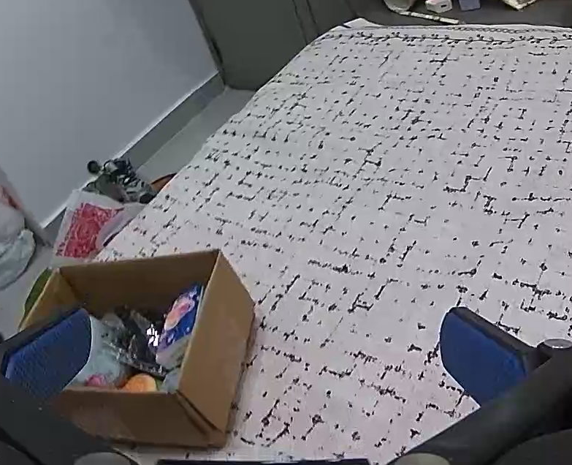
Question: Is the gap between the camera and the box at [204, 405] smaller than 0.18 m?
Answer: No

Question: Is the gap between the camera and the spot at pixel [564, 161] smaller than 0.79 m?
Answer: Yes

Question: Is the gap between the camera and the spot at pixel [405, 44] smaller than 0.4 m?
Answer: No

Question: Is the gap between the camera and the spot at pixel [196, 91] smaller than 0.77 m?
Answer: No

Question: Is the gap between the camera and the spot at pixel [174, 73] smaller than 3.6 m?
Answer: Yes

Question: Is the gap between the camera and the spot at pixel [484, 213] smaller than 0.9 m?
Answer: Yes

